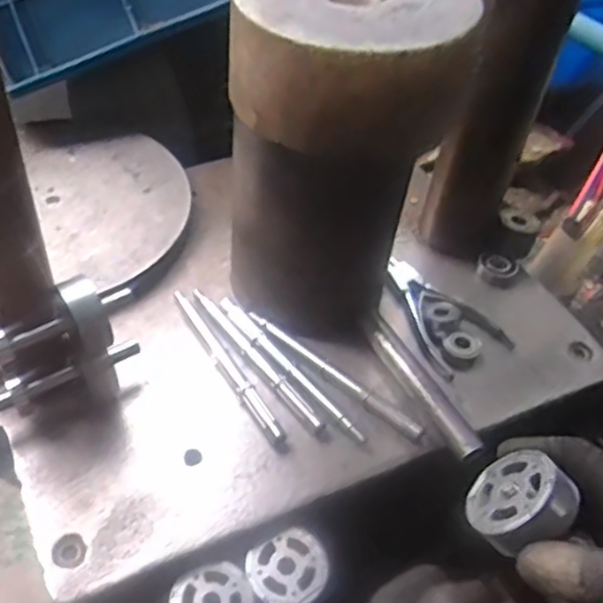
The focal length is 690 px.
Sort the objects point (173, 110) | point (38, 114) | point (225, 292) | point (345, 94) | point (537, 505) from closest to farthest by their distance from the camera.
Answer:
point (537, 505) < point (345, 94) < point (225, 292) < point (173, 110) < point (38, 114)

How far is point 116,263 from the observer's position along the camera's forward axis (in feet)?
1.852

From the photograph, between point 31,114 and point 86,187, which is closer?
point 86,187

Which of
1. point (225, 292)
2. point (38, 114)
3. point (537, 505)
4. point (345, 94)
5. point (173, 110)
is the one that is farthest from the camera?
point (38, 114)

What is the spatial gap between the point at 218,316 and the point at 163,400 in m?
0.087

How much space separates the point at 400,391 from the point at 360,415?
3.7 cm

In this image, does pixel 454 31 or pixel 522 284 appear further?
pixel 522 284

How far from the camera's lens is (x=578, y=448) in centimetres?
38.2

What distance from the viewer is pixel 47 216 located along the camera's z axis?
0.598 meters

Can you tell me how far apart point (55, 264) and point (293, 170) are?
0.234 meters

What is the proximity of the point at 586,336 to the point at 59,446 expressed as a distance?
1.387ft

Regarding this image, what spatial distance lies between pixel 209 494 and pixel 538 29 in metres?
0.395

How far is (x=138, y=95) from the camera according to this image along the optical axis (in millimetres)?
810

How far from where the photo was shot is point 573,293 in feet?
2.401

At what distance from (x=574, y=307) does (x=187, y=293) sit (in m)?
0.407

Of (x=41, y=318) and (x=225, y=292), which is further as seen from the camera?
(x=225, y=292)

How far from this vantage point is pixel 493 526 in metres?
0.359

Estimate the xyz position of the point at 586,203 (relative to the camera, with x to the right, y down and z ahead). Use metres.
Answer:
(0.263, -0.090, 0.672)

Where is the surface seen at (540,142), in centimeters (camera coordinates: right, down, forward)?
(26.9, -18.0, 81.8)

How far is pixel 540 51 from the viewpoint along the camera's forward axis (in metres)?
0.520

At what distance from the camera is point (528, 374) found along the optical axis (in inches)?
21.89

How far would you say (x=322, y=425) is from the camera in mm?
500

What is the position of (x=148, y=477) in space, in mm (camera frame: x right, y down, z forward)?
(-104, 120, 459)
